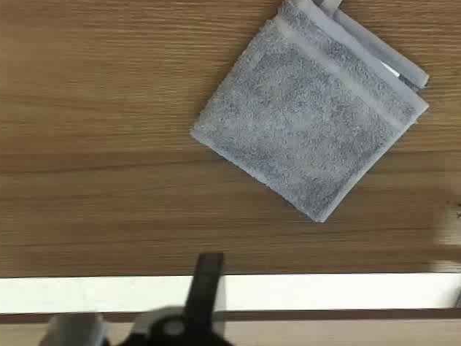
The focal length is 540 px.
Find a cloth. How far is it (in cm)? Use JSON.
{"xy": [310, 106], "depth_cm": 53.1}
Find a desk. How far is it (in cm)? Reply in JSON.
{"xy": [56, 110], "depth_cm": 53.7}
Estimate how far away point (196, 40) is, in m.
0.501
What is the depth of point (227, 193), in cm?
59.4
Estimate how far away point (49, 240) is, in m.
0.626
